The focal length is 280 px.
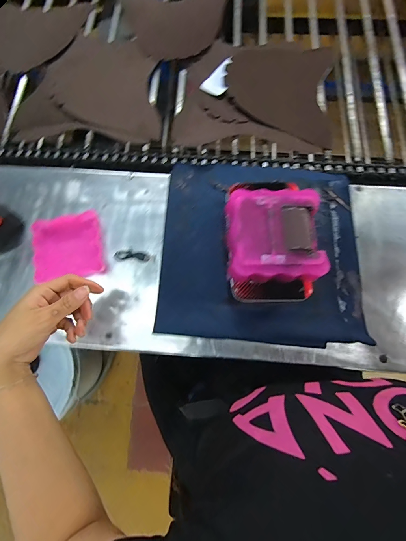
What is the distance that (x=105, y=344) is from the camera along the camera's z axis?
0.428 meters

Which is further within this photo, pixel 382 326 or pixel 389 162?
pixel 389 162

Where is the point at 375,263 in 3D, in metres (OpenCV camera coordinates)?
(0.276, -0.016, 0.482)

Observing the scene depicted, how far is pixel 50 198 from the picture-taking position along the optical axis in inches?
18.41

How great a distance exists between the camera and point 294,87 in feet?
1.785

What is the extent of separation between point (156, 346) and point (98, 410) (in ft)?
2.788

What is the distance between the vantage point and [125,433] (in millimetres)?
1128

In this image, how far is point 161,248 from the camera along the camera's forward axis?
45.9cm

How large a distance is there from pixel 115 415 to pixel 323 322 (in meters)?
0.981

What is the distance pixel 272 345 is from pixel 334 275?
146mm

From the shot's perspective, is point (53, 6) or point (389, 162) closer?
point (389, 162)

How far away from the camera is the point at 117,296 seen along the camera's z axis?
17.73 inches

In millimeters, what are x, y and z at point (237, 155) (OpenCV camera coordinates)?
(64, -221, 523)

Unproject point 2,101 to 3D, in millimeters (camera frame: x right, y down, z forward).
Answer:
(-424, -358, 533)

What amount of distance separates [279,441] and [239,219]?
8.43 inches

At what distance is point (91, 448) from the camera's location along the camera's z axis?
41.50 inches

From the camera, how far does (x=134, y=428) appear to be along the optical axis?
1068 mm

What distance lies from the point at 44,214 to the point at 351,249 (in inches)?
20.15

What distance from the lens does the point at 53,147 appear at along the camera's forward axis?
51.1cm

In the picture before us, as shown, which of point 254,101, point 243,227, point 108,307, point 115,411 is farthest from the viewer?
point 115,411

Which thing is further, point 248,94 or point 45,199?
point 248,94

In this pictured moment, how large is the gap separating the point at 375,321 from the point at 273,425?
0.993ft

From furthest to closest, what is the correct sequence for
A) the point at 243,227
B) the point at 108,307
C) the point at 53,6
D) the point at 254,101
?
1. the point at 53,6
2. the point at 254,101
3. the point at 108,307
4. the point at 243,227
